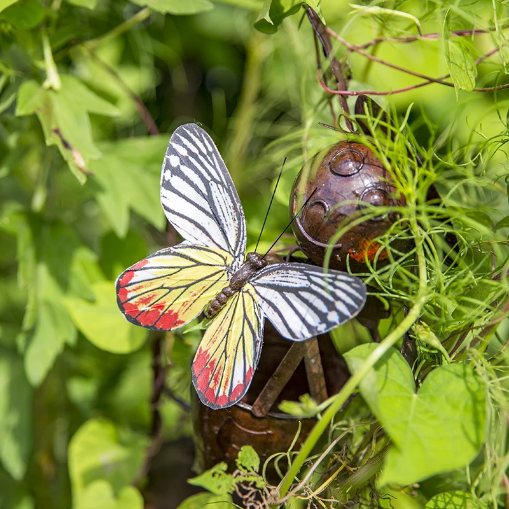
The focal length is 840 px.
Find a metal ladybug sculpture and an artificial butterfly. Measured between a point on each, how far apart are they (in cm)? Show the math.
Metal ladybug sculpture: at (343, 203), depth ≈ 28.8 cm
Artificial butterfly: at (224, 276), depth ≈ 32.6 cm
Difference across the image ≈ 4.9 cm
Depth difference = 32.6 − 28.8 = 3.8 cm
Straight-line distance = √(difference across the image² + depth difference²) = √(4.9² + 3.8²) = 6.2 cm
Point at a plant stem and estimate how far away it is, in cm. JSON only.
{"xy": [363, 369], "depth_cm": 26.7}
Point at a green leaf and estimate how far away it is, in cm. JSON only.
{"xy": [51, 294], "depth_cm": 41.3}
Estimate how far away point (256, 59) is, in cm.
53.7
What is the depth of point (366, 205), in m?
0.284
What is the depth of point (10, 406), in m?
0.450
